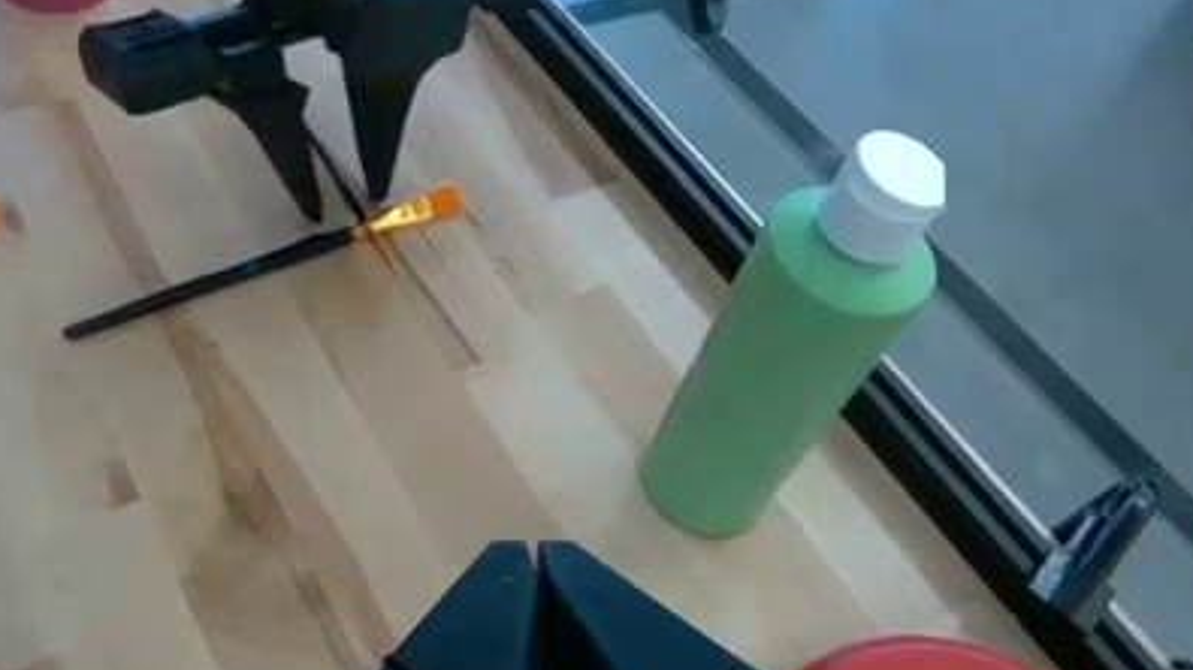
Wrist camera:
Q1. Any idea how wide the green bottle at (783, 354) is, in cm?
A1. approximately 4.9 cm

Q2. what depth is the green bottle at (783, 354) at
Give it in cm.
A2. approximately 28.9 cm

